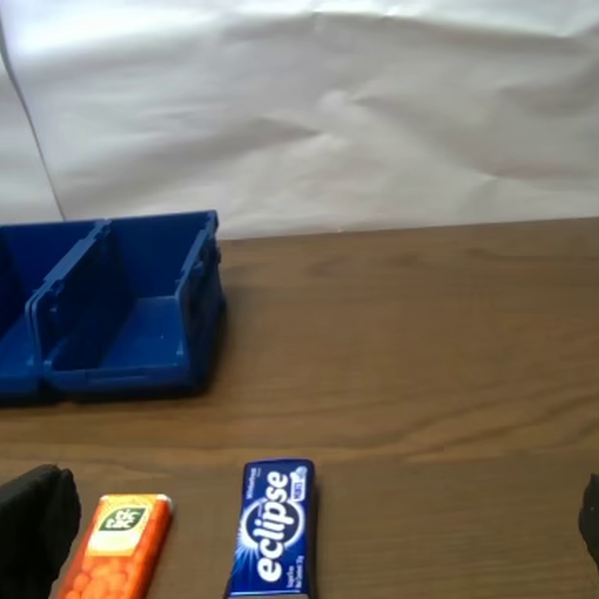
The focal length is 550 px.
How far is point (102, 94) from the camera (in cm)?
51.5
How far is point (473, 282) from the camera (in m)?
0.502
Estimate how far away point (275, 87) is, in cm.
51.6
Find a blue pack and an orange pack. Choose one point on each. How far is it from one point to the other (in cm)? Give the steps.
Blue pack: at (273, 573), depth ≈ 24.0 cm
Orange pack: at (110, 573), depth ≈ 25.1 cm
Difference in the image plane ≈ 7.7 cm
Depth difference = 25.1 - 24.0 = 1.1 cm
Total distance = sqrt(difference in the image plane^2 + depth difference^2) = sqrt(7.7^2 + 1.1^2) = 7.8 cm
